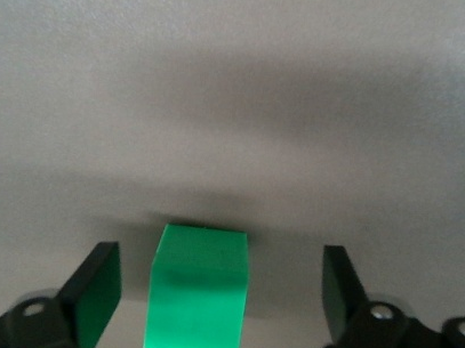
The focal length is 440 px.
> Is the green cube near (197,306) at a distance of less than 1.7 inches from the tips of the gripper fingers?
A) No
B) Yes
B
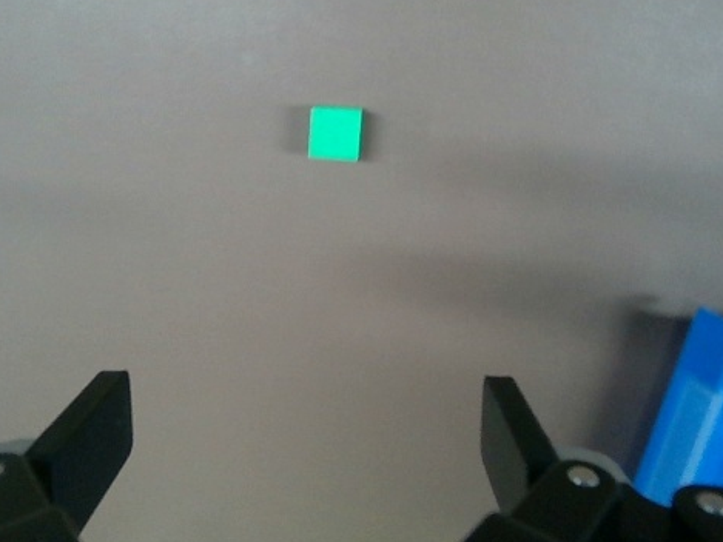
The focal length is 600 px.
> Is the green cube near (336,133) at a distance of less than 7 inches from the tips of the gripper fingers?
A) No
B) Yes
A
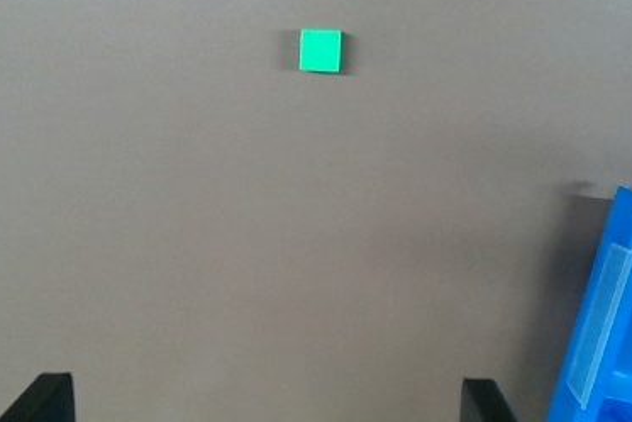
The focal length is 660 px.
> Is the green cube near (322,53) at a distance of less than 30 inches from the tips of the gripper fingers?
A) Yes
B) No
A
